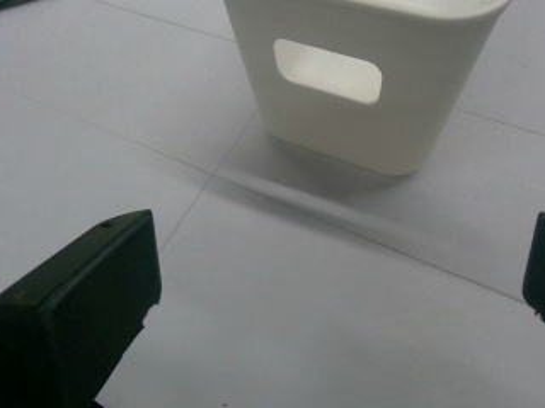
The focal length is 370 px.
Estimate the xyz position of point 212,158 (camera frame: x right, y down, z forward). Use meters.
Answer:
(-0.032, -0.024, 0.202)

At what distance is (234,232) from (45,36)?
0.21 m

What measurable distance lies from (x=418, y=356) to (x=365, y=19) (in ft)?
0.41

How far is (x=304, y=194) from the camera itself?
18.5 cm

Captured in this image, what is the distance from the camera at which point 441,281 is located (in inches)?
6.17

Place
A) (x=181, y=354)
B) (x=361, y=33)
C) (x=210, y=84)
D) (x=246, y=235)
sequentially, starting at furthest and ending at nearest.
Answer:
(x=210, y=84) > (x=246, y=235) > (x=181, y=354) > (x=361, y=33)

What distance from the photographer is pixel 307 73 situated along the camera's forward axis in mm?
216

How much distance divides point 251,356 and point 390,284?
6.7cm

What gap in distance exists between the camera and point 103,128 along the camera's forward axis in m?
0.22

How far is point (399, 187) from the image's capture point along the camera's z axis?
0.18 m

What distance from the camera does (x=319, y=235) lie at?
0.570 ft

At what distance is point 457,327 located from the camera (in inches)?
5.80

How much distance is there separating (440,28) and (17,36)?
0.944ft

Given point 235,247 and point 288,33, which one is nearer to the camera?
point 288,33

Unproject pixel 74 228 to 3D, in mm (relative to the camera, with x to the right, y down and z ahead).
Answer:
(-97, 12, 192)

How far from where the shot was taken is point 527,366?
137 mm

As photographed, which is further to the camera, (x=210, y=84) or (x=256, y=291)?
(x=210, y=84)

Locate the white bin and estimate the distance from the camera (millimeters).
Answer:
(363, 84), 209 millimeters
